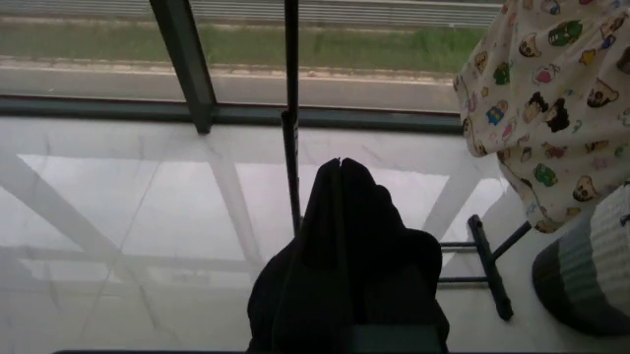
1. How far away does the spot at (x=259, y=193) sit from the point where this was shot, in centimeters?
About 138.7 cm.
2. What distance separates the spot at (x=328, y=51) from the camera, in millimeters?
About 1374 mm.
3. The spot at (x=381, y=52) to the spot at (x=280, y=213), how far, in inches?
About 32.1 in.
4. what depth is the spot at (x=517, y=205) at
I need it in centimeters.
About 136.3 cm.
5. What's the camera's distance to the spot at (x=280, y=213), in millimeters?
About 1327 mm.
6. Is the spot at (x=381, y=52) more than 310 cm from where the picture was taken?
No.
